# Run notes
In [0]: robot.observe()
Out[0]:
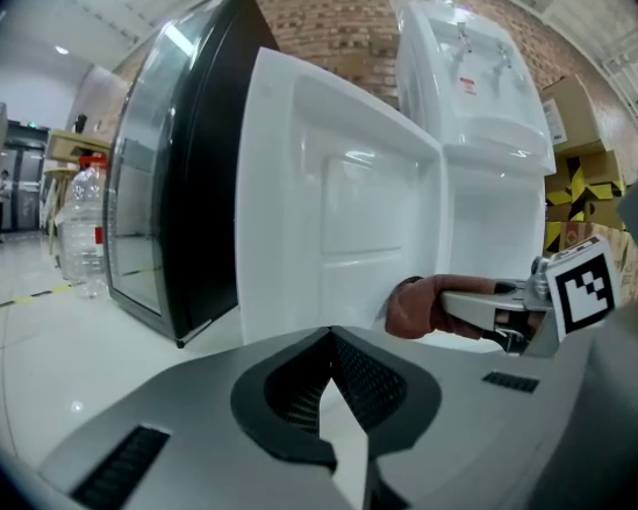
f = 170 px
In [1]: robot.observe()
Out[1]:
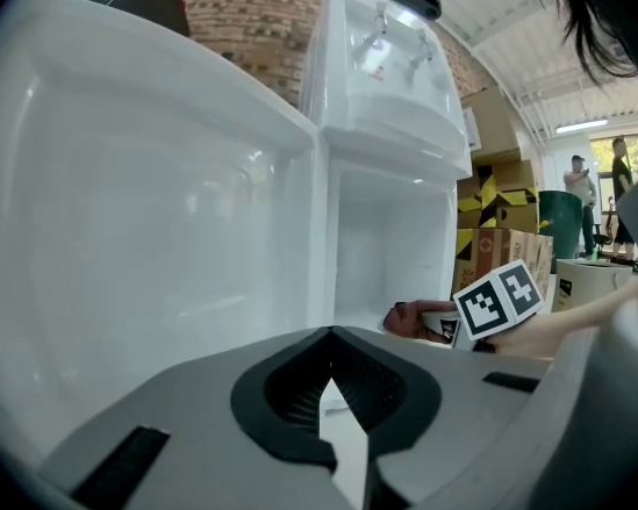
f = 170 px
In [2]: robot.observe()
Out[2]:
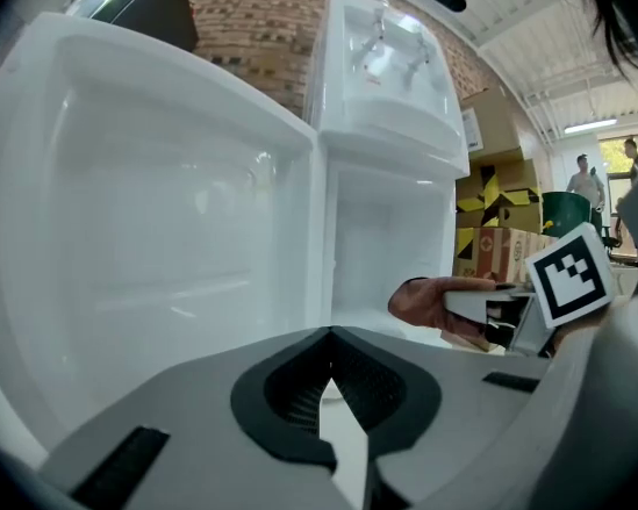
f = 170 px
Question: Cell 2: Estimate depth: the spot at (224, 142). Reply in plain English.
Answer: Approximately 13.7 cm.

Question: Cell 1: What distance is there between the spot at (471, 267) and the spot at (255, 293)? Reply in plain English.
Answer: I'd say 50.1 cm.

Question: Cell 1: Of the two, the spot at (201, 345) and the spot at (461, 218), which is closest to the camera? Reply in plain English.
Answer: The spot at (201, 345) is nearer the lens.

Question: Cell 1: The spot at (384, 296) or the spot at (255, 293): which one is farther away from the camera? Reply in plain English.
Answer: I think the spot at (384, 296).

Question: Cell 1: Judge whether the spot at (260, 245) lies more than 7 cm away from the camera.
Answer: Yes.

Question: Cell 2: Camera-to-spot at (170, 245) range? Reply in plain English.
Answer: It's 11.8 cm away.

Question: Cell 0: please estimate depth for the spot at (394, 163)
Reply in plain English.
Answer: 21.0 cm.

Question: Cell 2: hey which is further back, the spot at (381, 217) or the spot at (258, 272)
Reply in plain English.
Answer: I think the spot at (381, 217).

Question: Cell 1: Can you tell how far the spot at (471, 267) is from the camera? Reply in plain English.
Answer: About 36.8 cm.

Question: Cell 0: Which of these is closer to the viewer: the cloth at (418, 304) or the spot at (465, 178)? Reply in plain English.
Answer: The cloth at (418, 304) is in front.

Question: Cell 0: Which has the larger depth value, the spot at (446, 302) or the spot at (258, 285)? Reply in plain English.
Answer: The spot at (446, 302) is the more distant one.

